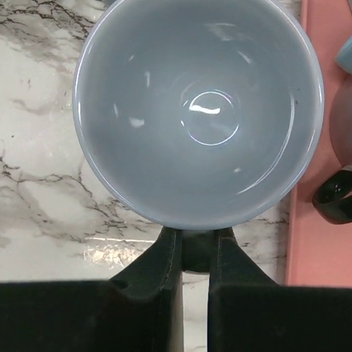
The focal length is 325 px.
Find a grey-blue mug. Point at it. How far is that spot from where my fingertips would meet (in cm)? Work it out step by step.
Where the fingertips would meet: at (202, 225), depth ≈ 14.9 cm
Grey-blue mug: at (198, 115), depth ≈ 14.9 cm
Forward = object depth - fingertip depth = 14.9 - 14.9 = 0.0 cm
Right of the fingertips ≈ -0.2 cm
Down from the fingertips ≈ -5.0 cm
Total distance = √(forward² + right² + down²) = √(0.0² + (-0.2)² + (-5.0)²) = 5.0 cm
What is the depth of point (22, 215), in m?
0.21
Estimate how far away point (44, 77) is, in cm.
20.4
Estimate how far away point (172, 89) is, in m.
0.14
